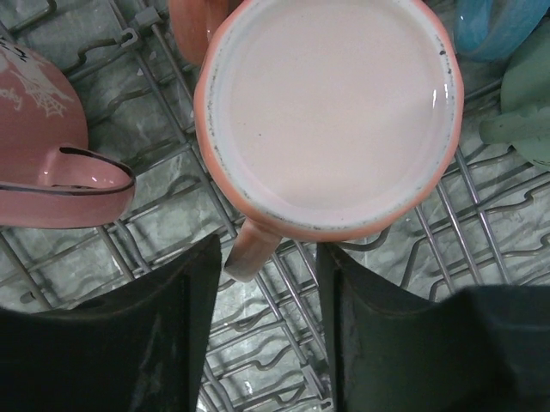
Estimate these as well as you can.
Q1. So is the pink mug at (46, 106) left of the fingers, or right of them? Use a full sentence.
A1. The lateral correction needed for the pink mug at (46, 106) is to the left.

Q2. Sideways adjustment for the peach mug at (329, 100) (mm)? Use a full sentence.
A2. For the fingers to line up with the peach mug at (329, 100), the hand should shift 17 mm right.

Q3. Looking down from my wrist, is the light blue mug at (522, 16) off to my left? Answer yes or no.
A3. no

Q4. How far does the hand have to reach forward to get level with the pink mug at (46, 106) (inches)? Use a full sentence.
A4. Ignoring sideways offset, the pink mug at (46, 106) is ahead of the fingertips along the gripper's axis by 2 in.

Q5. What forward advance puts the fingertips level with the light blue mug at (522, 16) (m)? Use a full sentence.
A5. Moving straight along its axis, the tool tip reaches the level of the light blue mug at (522, 16) after 0.04 m.

